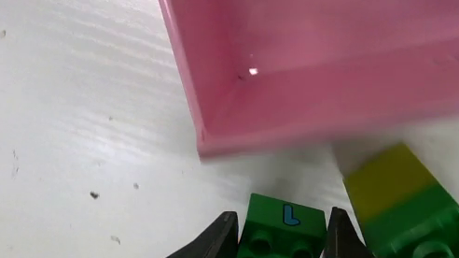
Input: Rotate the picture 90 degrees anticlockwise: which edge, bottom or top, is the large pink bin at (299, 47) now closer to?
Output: top
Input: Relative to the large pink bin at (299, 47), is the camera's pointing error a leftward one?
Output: yes
